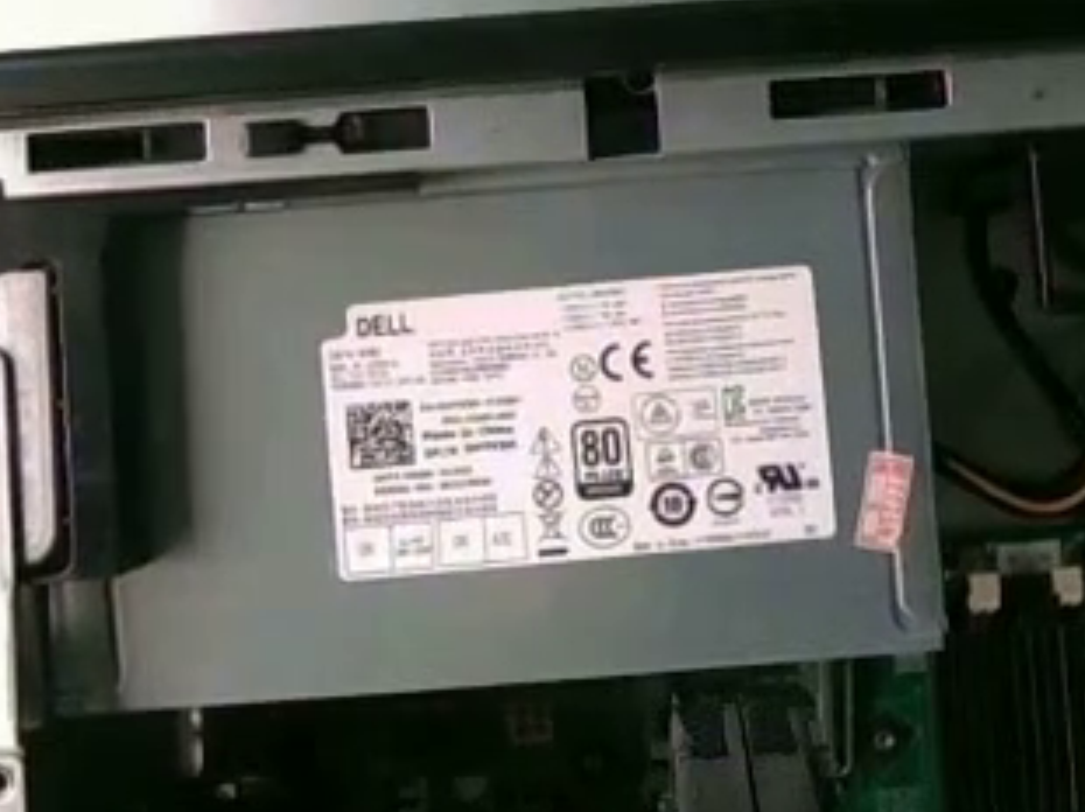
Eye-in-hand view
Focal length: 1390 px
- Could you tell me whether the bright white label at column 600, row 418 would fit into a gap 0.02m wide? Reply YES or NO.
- NO
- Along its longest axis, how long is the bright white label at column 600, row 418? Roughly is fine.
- roughly 0.08m
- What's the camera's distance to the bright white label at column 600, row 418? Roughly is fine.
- roughly 0.22m
